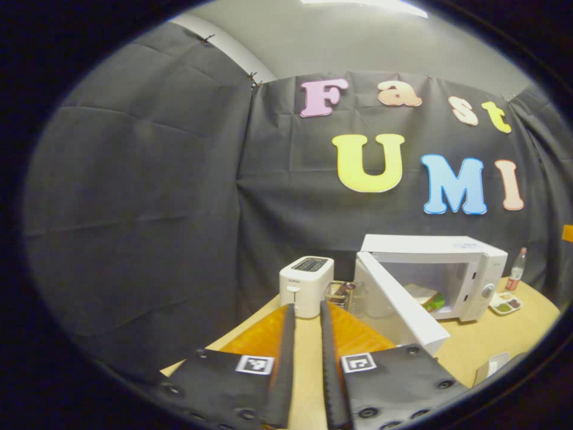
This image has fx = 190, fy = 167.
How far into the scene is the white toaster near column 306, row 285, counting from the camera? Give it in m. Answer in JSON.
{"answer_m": 0.527}
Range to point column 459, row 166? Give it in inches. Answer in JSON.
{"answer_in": 24.6}
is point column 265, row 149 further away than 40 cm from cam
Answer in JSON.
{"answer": true}
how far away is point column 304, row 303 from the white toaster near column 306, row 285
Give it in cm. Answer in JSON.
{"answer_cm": 7.6}
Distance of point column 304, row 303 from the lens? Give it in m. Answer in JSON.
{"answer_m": 0.534}
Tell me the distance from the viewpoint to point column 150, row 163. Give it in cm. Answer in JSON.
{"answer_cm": 55.8}
